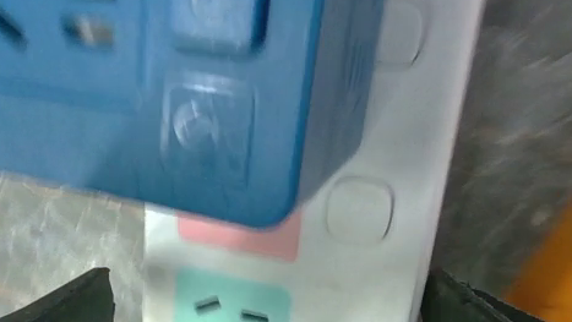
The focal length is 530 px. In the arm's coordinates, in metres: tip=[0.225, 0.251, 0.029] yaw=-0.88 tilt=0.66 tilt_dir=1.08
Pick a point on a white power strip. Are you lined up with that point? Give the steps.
White power strip: pixel (284, 305)
Where the gripper would land, going straight down: (267, 278)
Gap right in the picture ≈ 0.007 m
Gap up in the picture ≈ -0.004 m
Picture right, in the arm's axes = (cos(yaw), sin(yaw)) = (cos(-0.88), sin(-0.88)) = (0.637, -0.771)
Picture up, in the arm's axes = (-sin(yaw), cos(yaw)) = (0.771, 0.637)
Move = gap right × picture right + gap up × picture up = 0.007 × (0.637, -0.771) + (-0.004) × (0.771, 0.637) = (0.001, -0.008) m
New position = tip + move = (0.225, 0.251) + (0.001, -0.008) = (0.226, 0.243) m
Length of the move = √(0.001² + (-0.008)²) = 0.008 m
Lined up (within 0.02 m)? 0.008 < 0.02, so yes
